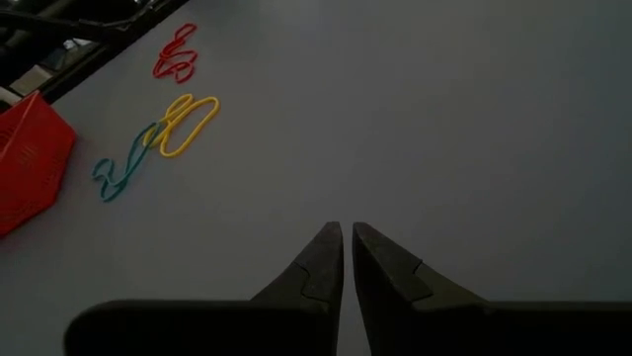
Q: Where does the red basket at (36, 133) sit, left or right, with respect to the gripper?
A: left
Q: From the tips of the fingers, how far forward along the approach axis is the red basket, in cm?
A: ~23 cm
